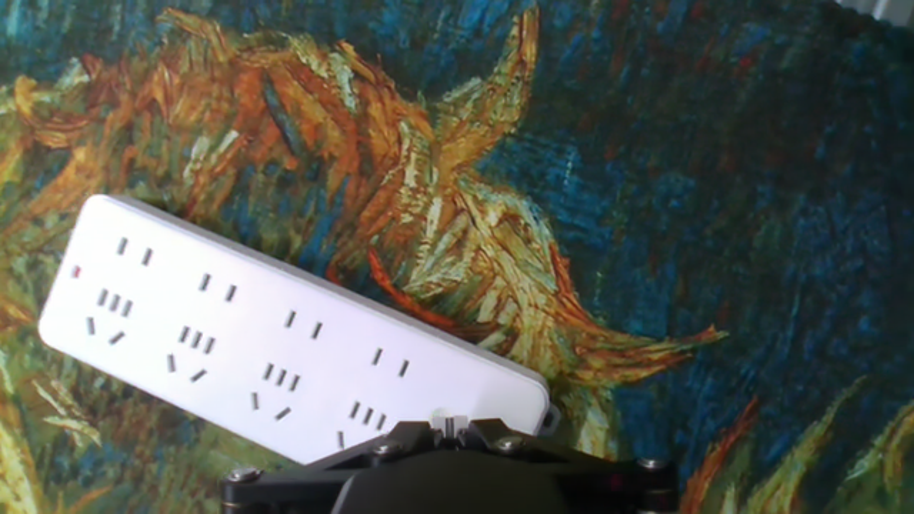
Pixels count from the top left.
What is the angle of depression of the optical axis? 84°
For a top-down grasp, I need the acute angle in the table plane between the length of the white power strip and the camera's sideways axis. 22°
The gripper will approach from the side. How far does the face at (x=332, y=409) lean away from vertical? 87°
